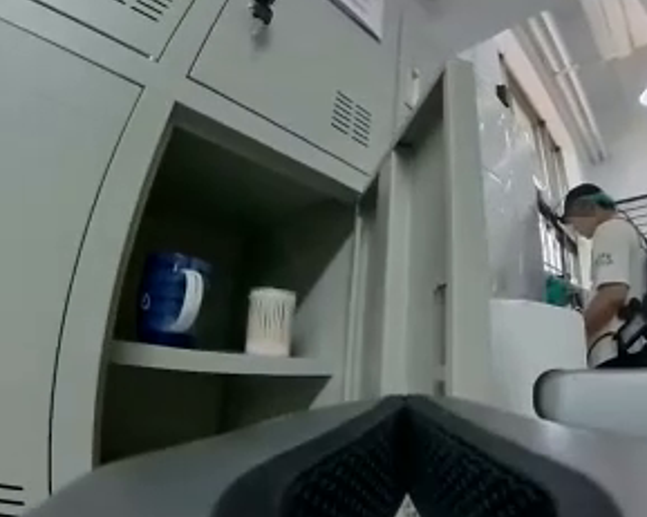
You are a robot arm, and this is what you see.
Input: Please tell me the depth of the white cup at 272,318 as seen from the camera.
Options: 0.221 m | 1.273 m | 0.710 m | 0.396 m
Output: 0.396 m
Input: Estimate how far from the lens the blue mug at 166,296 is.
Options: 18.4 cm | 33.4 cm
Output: 33.4 cm
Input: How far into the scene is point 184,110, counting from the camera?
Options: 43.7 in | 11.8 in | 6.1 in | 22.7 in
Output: 11.8 in
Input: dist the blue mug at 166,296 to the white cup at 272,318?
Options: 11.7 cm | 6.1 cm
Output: 11.7 cm
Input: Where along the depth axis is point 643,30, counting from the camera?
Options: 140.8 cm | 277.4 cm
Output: 277.4 cm
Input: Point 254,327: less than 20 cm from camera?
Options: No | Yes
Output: No
